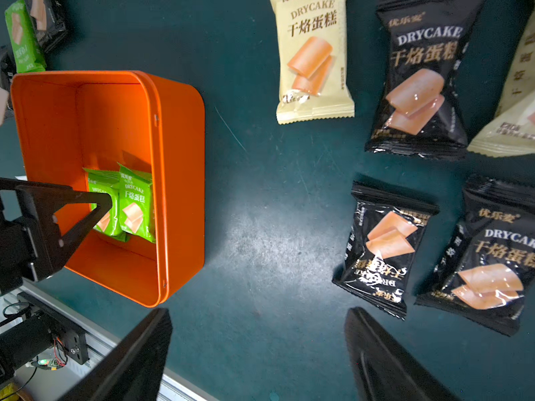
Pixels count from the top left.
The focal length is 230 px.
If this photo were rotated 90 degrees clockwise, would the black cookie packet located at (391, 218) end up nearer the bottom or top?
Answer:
bottom
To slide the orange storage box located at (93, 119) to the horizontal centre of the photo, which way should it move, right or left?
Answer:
right
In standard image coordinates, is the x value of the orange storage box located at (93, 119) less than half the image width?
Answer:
yes
